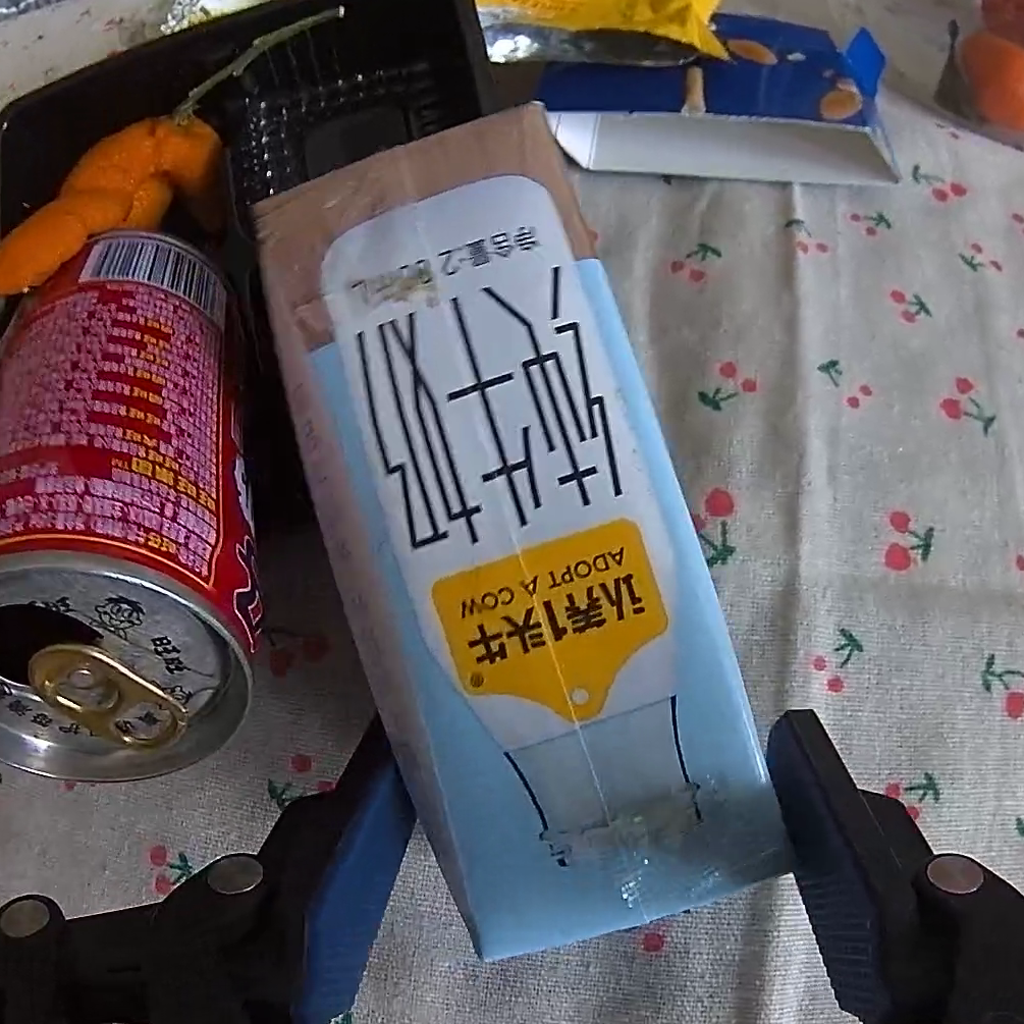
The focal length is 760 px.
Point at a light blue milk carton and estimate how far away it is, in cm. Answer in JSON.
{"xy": [495, 449], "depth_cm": 9.0}
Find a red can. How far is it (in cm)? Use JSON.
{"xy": [98, 470], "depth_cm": 7.3}
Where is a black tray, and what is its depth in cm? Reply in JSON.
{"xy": [353, 93], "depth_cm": 14.7}
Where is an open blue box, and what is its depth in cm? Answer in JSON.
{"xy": [730, 103], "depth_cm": 17.4}
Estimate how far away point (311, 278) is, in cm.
9.3
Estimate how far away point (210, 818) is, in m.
0.129
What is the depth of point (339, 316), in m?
0.092
